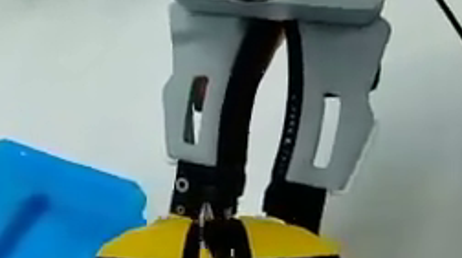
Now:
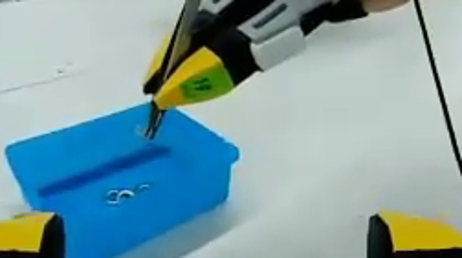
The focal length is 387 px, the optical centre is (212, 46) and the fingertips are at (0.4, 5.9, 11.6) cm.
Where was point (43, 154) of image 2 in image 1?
out of view
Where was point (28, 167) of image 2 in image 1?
out of view
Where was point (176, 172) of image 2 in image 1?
[72, 235]
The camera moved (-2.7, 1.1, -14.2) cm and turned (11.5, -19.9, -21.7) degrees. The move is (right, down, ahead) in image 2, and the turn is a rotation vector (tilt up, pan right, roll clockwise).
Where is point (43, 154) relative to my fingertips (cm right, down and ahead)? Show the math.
Match in image 1: out of view, so can't triangulate
Depth ≈ 31.2 cm
Right of the camera ≈ -15.1 cm
Down from the camera ≈ 9.7 cm
From the fingertips = (right, down, depth) − fingertips = (-15.1, 9.7, 31.2) − (0.4, 5.9, 11.6) = (-15.5, 3.8, 19.6) cm
Between the fingers? no
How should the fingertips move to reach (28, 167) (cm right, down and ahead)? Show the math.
Match in image 1: out of view, so can't triangulate
Depth ≈ 30.2 cm
Right of the camera ≈ -16.3 cm
Down from the camera ≈ 10.7 cm
From the fingertips = (right, down, depth) − fingertips = (-16.3, 10.7, 30.2) − (0.4, 5.9, 11.6) = (-16.7, 4.8, 18.6) cm
Between the fingers? no
